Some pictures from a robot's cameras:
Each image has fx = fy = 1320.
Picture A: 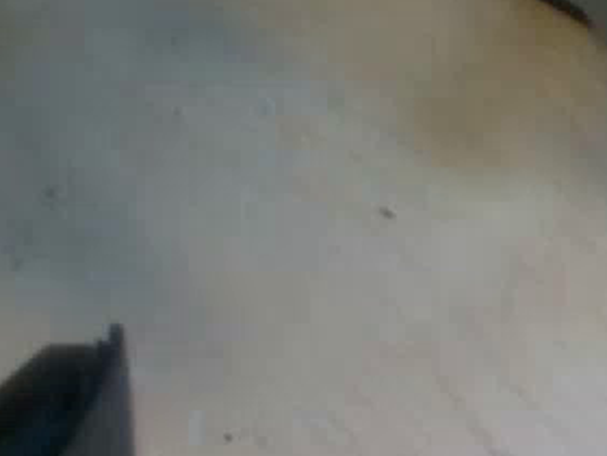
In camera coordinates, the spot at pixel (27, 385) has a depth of 4.2 inches.
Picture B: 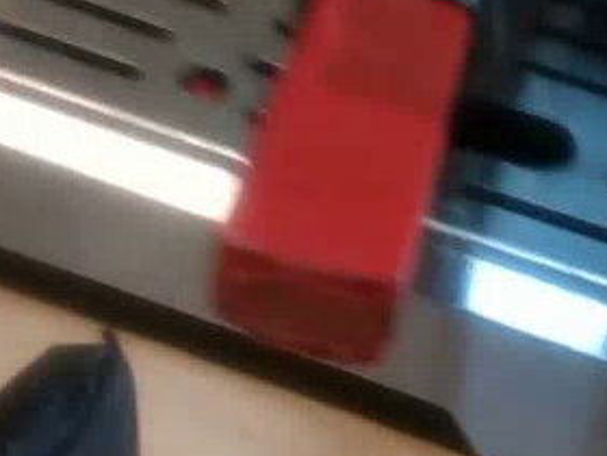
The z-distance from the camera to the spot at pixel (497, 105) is 12.1 inches.
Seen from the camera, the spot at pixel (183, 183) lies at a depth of 11.2 inches.
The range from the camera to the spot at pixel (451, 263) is 10.8 inches.
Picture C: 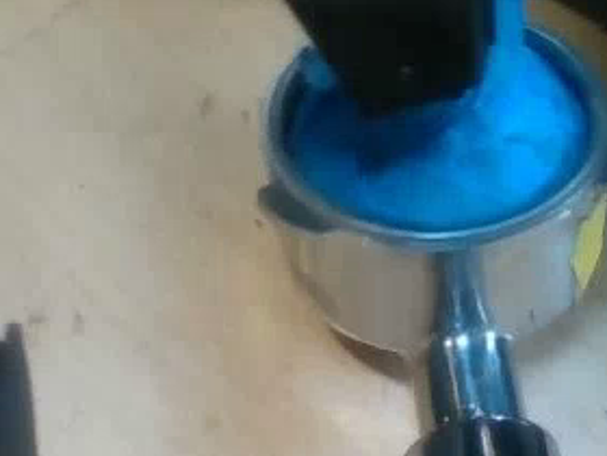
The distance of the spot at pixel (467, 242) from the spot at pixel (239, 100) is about 3.5 inches.
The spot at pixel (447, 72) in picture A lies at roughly 15.5 inches from the camera.
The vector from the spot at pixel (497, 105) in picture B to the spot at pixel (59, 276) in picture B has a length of 4.5 inches.
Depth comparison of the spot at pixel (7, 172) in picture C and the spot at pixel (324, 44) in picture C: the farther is the spot at pixel (7, 172) in picture C.
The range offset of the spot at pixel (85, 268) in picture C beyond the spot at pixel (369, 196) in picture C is 1.7 inches.
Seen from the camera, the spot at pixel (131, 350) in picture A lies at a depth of 15.1 inches.
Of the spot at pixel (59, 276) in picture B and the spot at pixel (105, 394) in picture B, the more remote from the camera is the spot at pixel (59, 276) in picture B.
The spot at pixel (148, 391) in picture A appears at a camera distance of 14.8 inches.
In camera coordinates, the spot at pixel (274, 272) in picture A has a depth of 15.0 inches.
